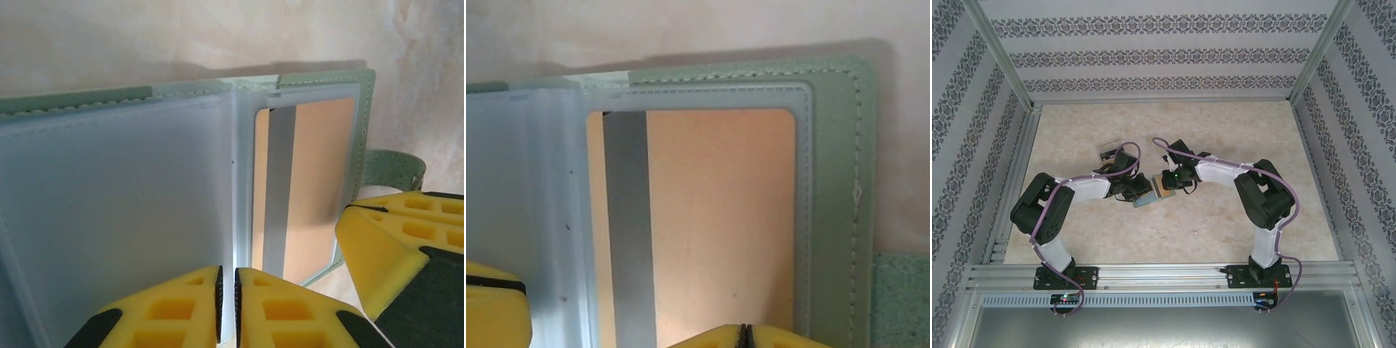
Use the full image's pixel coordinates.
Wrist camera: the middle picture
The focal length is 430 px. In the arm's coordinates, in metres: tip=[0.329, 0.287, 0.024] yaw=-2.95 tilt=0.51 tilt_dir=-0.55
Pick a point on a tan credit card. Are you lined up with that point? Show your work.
Tan credit card: pixel (718, 217)
Where the gripper would land: (762, 328)
Error right in the picture ≈ -0.011 m
Error up in the picture ≈ 0.026 m
Picture right, in the arm's axes = (cos(yaw), sin(yaw)) = (cos(-2.95), sin(-2.95)) = (-0.982, -0.190)
Picture up, in the arm's axes = (-sin(yaw), cos(yaw)) = (0.190, -0.982)
Move = error right · picture right + error up · picture up = -0.011 · (-0.982, -0.190) + 0.026 · (0.190, -0.982) = (0.016, -0.023) m
Target = tip + move = (0.329, 0.287) + (0.016, -0.023) = (0.345, 0.264) m
Distance to move = √(0.016² + (-0.023)²) = 0.028 m
Lined up (within 0.02 m)? 0.028 ≥ 0.02, so no
